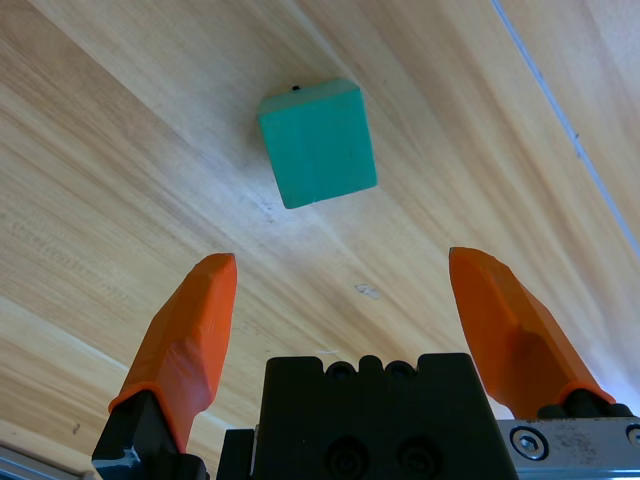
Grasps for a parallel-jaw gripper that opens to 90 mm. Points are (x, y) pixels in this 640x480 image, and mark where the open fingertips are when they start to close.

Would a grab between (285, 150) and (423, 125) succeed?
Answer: No

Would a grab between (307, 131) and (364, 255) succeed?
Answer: No

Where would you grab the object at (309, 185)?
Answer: [[248, 153], [381, 116]]

